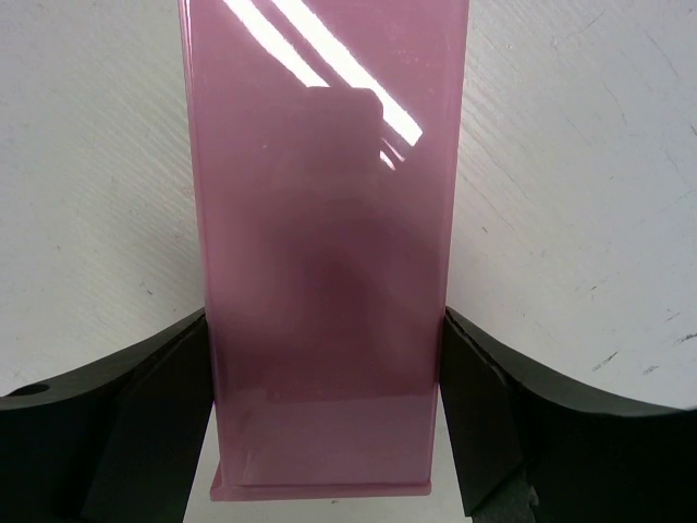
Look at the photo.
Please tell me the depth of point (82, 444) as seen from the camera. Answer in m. 0.069
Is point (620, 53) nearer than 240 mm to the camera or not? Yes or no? Yes.
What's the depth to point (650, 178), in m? 0.187
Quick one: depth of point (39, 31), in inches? 6.6
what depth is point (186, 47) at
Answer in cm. 10.6
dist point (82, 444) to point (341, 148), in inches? 3.4
